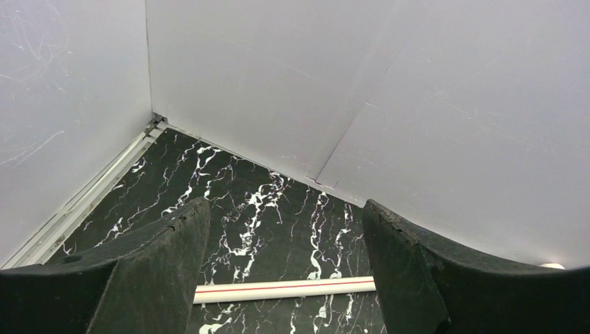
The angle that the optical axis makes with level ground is 46 degrees.
